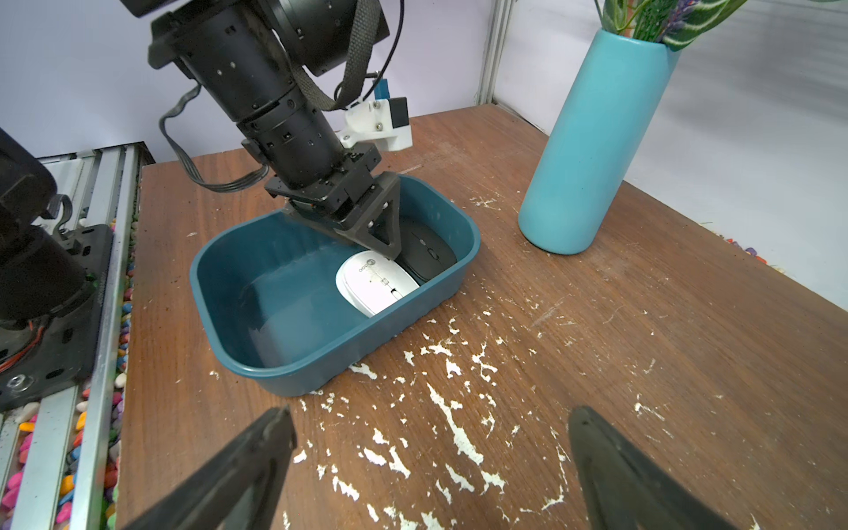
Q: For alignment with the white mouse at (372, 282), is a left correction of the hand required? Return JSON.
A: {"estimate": true}
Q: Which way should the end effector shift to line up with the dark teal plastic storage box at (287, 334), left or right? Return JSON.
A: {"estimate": "left"}
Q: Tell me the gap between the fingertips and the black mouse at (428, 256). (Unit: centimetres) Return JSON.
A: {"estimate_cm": 23.5}
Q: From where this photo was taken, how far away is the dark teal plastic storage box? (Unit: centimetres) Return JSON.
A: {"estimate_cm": 27.7}
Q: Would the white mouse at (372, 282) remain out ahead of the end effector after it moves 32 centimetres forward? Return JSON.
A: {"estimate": false}
